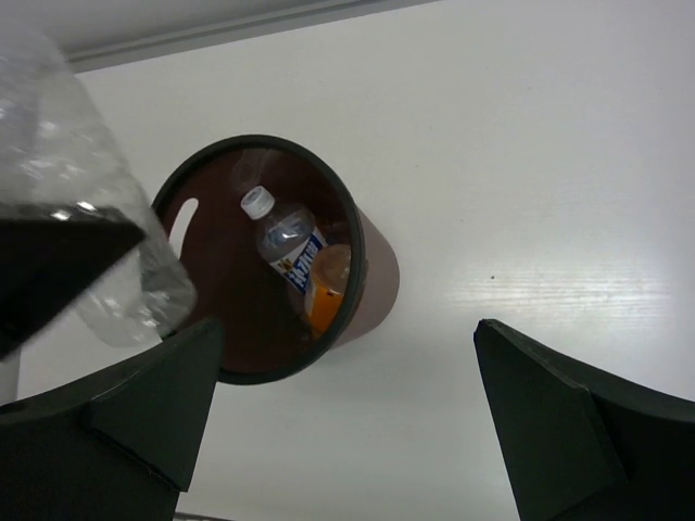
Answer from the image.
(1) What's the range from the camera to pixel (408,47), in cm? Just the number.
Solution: 57.1
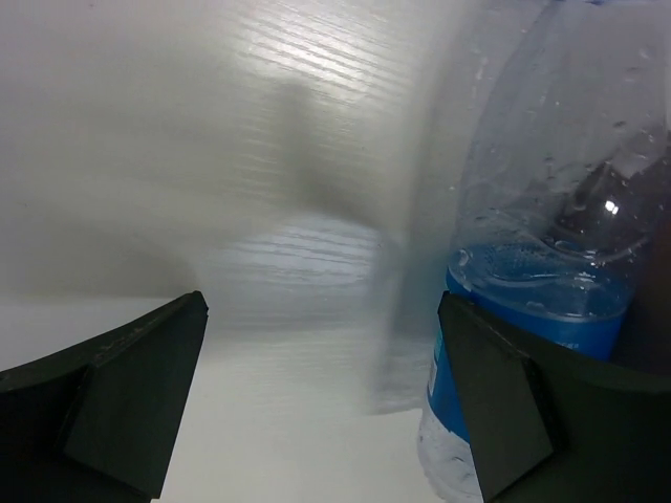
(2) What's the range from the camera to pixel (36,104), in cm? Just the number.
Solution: 11.1
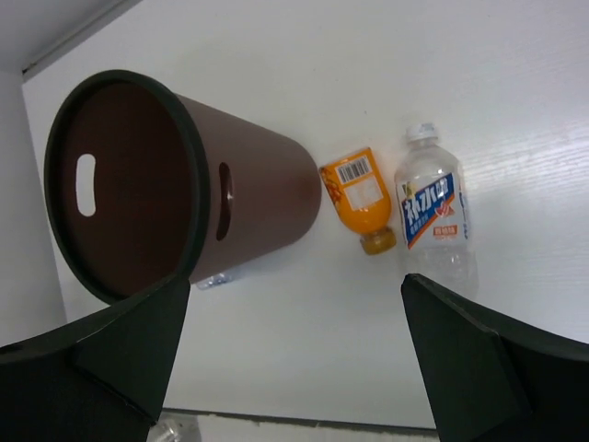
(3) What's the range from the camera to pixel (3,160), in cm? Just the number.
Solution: 80.1
